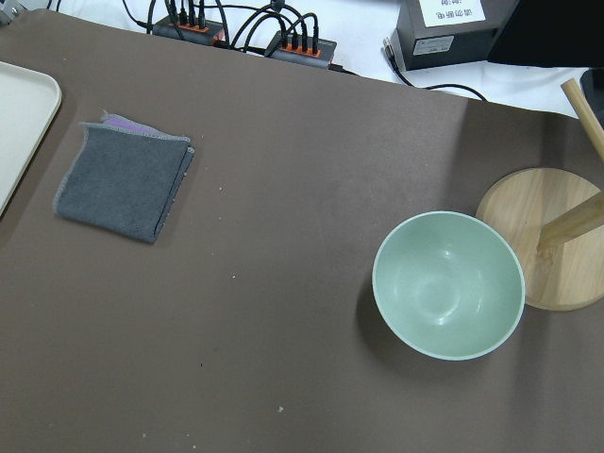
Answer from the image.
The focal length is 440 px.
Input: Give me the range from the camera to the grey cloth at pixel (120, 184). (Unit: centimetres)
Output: 48.8 centimetres or so.
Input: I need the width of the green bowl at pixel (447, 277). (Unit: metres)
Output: Maybe 0.134 metres.
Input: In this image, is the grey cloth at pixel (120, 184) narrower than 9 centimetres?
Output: No.
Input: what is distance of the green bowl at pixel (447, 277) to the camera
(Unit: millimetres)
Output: Roughly 438 millimetres from the viewpoint.
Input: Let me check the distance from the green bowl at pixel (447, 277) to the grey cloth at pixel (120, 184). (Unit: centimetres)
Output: My estimate is 36.6 centimetres.
